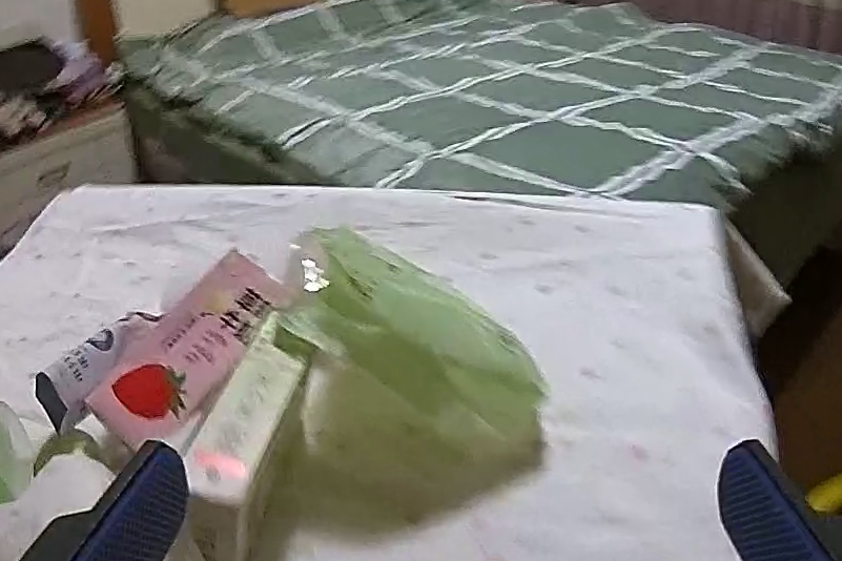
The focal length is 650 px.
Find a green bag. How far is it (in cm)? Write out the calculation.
Location: (426, 338)
Opposite edges: (295, 261), (537, 426)
Size in pixels = sqrt((537 - 295)**2 + (426 - 261)**2) = 293 px
Real size ~ 14.3 cm
Depth = focal length * real size / size in pixels = 650 * 14.3 / 293 = 31.7 cm
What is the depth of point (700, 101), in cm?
133.4
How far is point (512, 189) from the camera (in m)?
0.965
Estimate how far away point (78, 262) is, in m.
0.499
